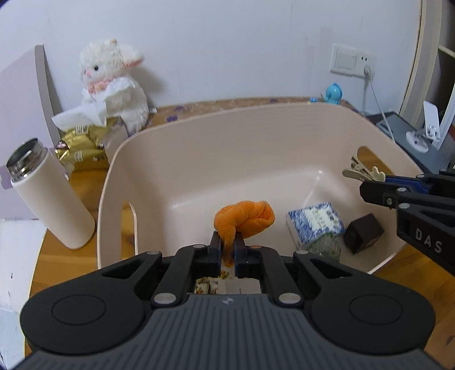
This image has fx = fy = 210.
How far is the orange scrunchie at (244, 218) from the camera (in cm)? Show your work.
Actual size ≈ 3.1 cm
Opposite edges: (220, 209), (249, 237)
Size in the image = √((249 − 220)² + (237 − 209)²) = 40 px
Depth = focal length × actual size / size in the image = 210 × 3.1 / 40 = 16.3 cm
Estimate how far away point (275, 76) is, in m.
0.499
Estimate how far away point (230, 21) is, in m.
0.382
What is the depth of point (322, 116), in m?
0.260
